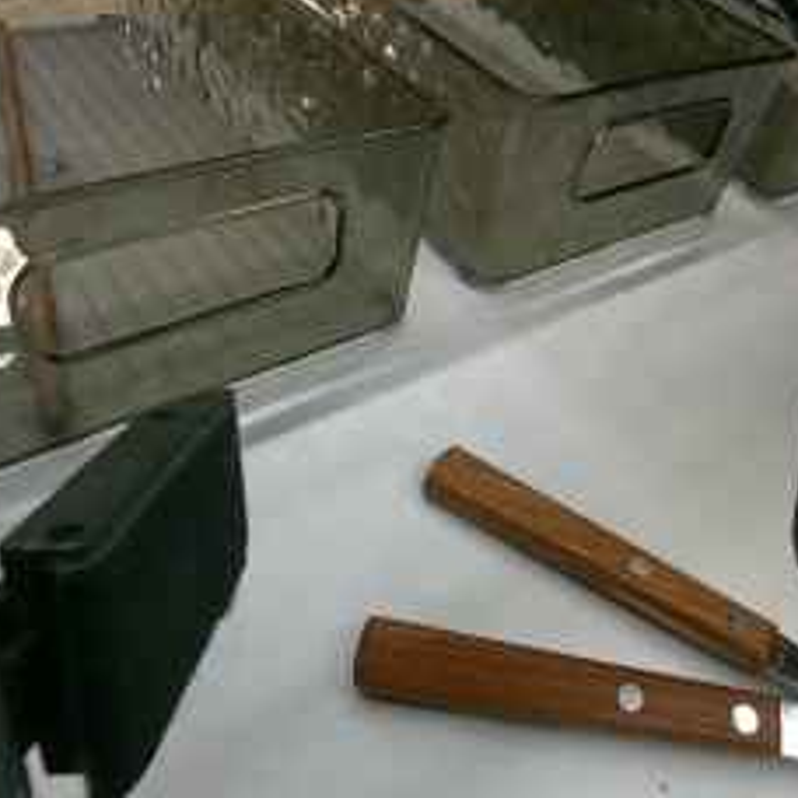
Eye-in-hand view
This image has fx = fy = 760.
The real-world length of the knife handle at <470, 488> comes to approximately 9.8 centimeters.
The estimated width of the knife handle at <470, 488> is 1.5 centimeters.
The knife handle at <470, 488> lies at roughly 20.7 centimeters from the camera.
